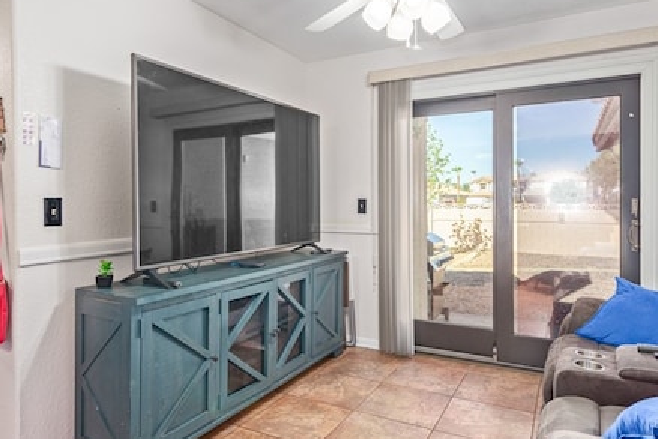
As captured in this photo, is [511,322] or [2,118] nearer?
[2,118]

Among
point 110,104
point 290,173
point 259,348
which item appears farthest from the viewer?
point 290,173

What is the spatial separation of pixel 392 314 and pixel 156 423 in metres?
2.09

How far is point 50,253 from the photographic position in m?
1.96

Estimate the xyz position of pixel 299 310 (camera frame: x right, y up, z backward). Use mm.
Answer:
(-203, -611, -3037)

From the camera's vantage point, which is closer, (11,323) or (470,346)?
(11,323)

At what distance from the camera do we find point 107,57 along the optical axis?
2.22 m

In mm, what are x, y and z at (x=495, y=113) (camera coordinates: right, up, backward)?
(1237, 798, -3353)

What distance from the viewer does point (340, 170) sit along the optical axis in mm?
3883

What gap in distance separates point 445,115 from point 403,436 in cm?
235

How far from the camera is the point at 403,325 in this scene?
3.61 meters

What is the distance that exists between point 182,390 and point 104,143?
1.28m

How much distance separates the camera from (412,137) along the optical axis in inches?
142

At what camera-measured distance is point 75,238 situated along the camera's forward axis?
82.2 inches

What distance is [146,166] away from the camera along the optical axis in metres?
2.04

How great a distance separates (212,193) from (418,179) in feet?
5.96

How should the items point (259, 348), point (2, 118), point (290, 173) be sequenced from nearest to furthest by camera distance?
point (2, 118) → point (259, 348) → point (290, 173)

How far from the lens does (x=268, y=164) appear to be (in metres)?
2.96

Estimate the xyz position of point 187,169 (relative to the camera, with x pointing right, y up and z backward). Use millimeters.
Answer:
(-735, 262, -2262)

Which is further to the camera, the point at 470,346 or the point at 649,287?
the point at 470,346

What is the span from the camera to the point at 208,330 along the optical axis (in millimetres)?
2238

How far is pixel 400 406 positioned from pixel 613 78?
254 cm

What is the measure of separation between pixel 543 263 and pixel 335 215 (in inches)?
65.0
